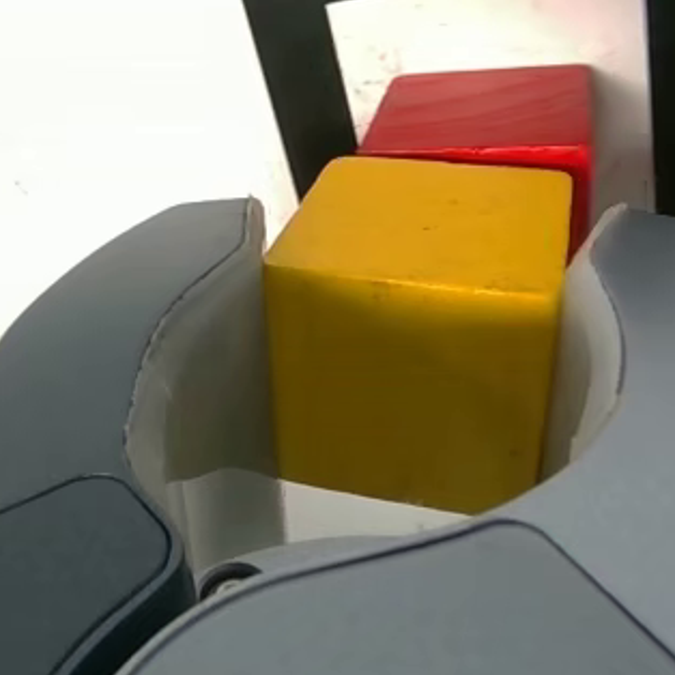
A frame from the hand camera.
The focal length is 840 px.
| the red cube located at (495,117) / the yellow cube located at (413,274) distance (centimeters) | 6 |
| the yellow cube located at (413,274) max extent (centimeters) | 5 |
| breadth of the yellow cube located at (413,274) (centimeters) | 4 |
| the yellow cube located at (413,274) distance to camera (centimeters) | 11 |
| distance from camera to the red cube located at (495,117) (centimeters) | 15 |
